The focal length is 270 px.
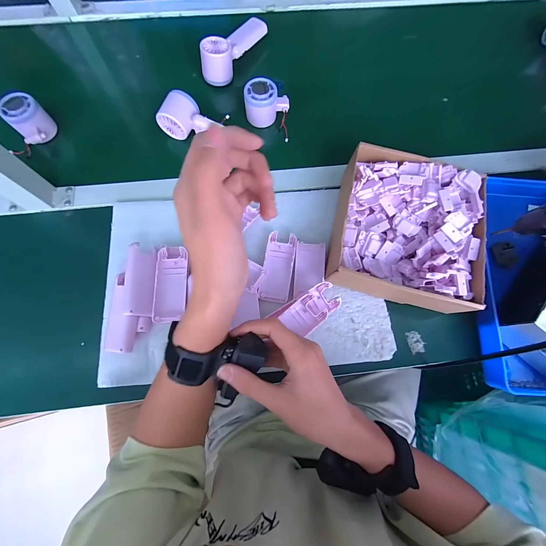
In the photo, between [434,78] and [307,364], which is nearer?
[307,364]

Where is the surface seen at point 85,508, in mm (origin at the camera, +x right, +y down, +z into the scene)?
(-171, 215, 248)

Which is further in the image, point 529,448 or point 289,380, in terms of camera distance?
point 529,448

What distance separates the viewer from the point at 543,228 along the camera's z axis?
28.1 centimetres

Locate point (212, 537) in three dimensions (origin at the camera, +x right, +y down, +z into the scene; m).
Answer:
(-0.053, 0.228, 0.234)

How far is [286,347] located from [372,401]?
0.36m

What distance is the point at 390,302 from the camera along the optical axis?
1.325 feet

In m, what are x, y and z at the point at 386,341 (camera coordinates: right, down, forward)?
(0.161, 0.097, 0.387)

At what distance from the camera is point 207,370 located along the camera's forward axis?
0.821 ft

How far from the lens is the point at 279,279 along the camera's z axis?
407mm

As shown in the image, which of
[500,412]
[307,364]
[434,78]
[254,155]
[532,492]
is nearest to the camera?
[254,155]

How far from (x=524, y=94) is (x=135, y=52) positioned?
93.5 centimetres

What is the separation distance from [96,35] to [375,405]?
102.8cm

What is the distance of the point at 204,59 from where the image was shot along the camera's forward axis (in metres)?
0.49

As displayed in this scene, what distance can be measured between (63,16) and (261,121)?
1.590ft

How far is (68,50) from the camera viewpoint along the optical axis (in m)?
0.65

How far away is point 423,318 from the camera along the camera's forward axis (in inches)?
15.93

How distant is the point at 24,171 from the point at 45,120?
134 millimetres

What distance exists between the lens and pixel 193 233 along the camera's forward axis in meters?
0.19

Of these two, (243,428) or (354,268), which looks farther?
(243,428)

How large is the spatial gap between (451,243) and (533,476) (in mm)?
321

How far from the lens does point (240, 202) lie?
0.24 metres

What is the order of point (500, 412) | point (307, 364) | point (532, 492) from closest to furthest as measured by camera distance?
point (307, 364) → point (532, 492) → point (500, 412)
